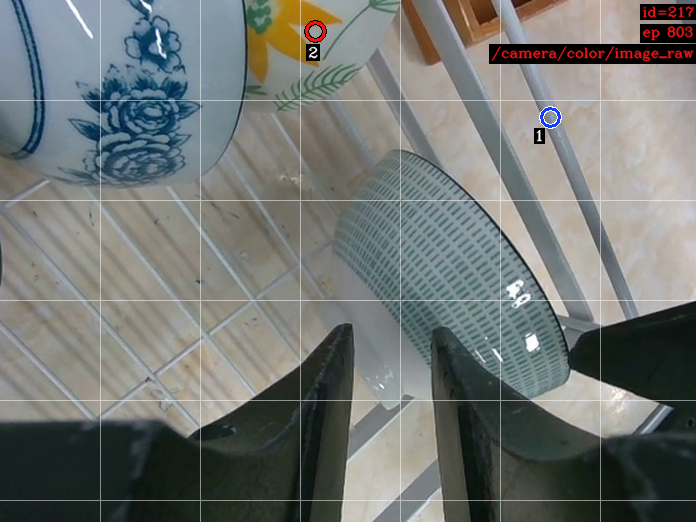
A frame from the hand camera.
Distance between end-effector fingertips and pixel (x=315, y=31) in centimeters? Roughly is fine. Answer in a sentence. Pixel (x=315, y=31) is 10 centimeters away.
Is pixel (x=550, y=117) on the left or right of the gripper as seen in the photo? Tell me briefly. Right, no doubt.
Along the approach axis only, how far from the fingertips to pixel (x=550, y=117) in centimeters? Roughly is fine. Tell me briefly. Around 6 centimeters to go.
